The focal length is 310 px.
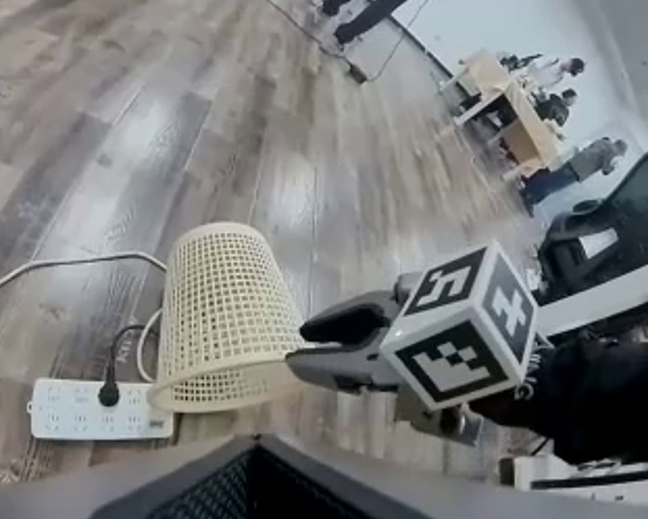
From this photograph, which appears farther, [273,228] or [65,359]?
[273,228]

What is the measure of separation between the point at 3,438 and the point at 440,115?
11.113 feet

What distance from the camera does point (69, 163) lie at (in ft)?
1.608

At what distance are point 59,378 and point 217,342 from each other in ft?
0.976

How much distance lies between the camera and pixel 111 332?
436mm

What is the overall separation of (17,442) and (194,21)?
56.12 inches

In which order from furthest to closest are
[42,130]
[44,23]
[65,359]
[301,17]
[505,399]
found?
[301,17], [44,23], [42,130], [65,359], [505,399]

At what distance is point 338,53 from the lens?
1.787m

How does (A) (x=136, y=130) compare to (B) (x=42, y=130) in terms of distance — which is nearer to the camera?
(B) (x=42, y=130)

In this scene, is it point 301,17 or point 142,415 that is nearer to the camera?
point 142,415

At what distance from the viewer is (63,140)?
0.497 meters

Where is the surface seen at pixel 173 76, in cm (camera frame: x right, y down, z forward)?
(-42.1, -56.3, 79.4)

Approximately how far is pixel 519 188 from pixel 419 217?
3839 mm

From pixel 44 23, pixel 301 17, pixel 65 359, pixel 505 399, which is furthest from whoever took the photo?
pixel 301 17

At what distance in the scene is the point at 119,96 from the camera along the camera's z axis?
63.6 cm

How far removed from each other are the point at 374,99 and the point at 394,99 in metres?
0.374

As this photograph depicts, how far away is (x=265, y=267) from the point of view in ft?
1.500

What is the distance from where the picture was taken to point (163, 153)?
0.657m

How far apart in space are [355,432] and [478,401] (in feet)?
1.847

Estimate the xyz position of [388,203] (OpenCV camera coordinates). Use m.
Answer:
(0.262, -0.226, 1.275)

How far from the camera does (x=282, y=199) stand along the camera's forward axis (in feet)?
2.822

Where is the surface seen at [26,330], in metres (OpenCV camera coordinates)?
(-0.459, 0.107, 0.340)

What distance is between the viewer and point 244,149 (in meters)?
0.849
